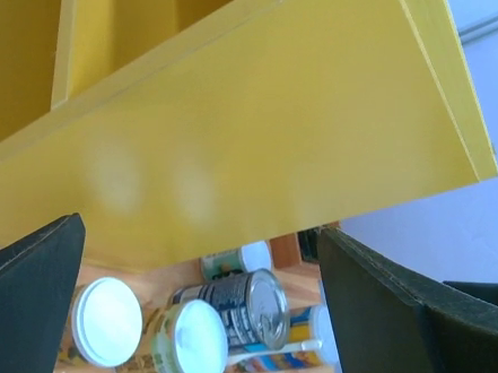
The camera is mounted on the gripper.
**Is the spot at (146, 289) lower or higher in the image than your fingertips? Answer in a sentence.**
In the image, the spot at (146, 289) appears lower than the fingertips.

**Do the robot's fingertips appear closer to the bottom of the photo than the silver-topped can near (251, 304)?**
No.

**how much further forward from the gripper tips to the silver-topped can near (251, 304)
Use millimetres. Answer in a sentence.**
Measured along the approach axis, the fingertips are short of the silver-topped can near (251, 304) by 106mm.

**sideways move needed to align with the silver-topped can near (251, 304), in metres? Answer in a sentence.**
The sideways correction needed to align the end effector with the silver-topped can near (251, 304) is 0.049m to the right.

